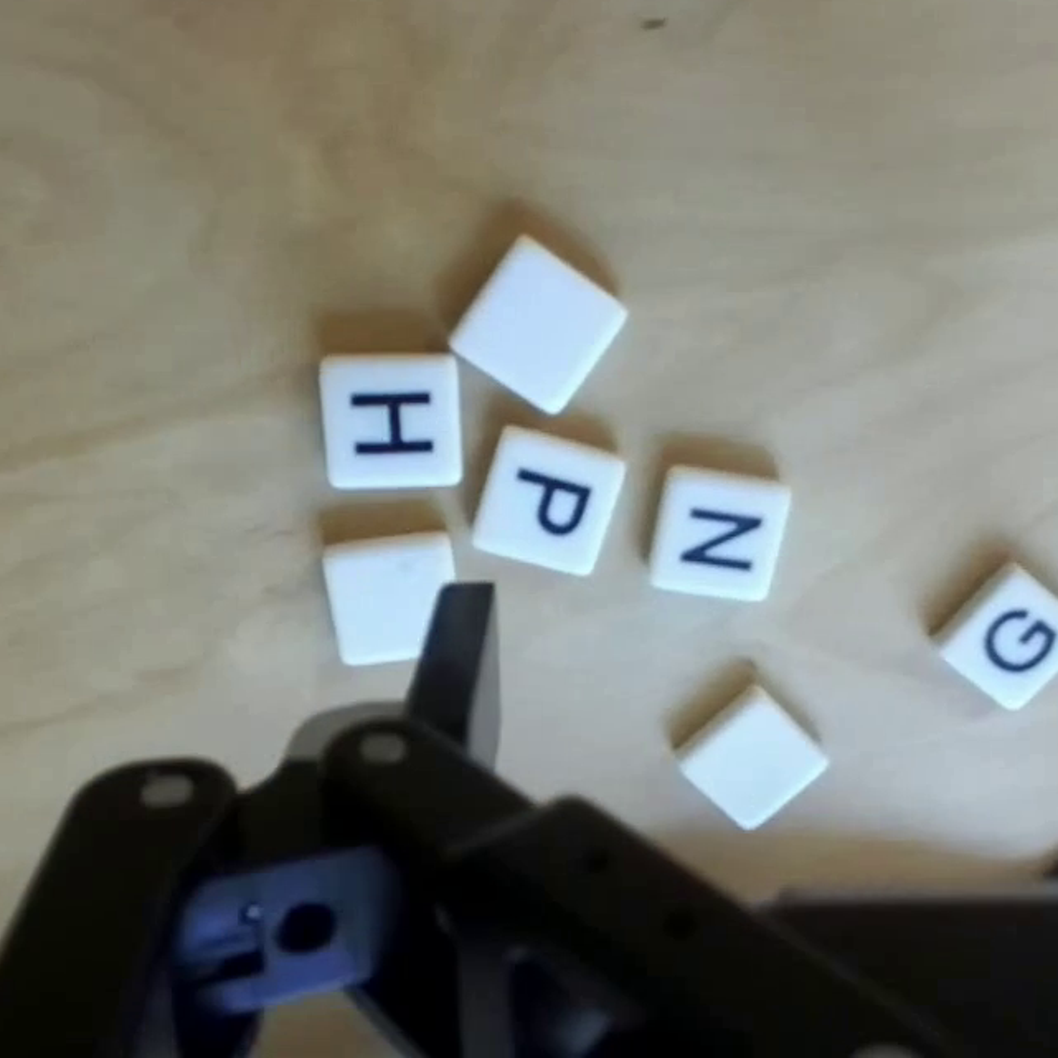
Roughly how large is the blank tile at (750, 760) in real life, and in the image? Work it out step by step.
Physical span: about 1.9 cm
Edge pixels: (709, 799), (793, 720)
Span in the image = sqrt((793 - 709)^2 + (799 - 720)^2) = 115 px
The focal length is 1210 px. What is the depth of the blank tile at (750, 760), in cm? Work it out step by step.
Depth = focal length * physical span / span in the image = 1210 * 1.9 / 115 = 20.0 cm
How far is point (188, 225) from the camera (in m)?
0.162
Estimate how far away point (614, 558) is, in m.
0.185
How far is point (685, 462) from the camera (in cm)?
18.0
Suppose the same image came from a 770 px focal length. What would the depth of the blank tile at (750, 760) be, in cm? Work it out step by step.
Depth = focal length * physical span / span in the image = 770 * 1.9 / 115 = 12.7 cm
